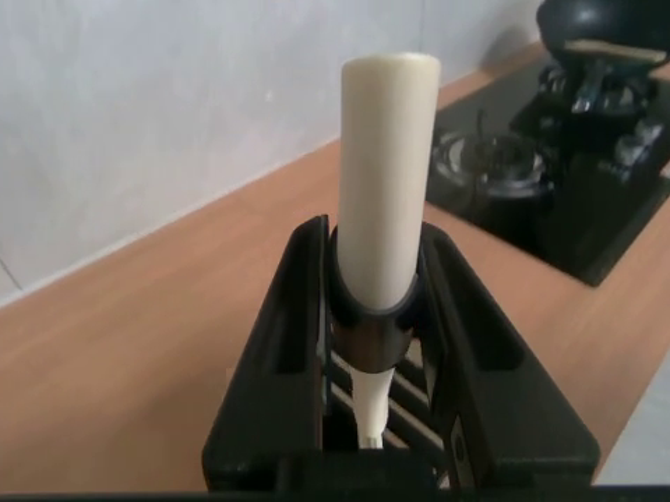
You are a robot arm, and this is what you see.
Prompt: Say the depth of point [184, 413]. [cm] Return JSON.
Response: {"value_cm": 43.5}

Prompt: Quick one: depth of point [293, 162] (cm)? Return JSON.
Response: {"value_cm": 80.8}

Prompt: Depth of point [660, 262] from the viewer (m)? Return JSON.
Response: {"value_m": 0.568}

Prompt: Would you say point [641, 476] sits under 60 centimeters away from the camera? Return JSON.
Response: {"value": false}

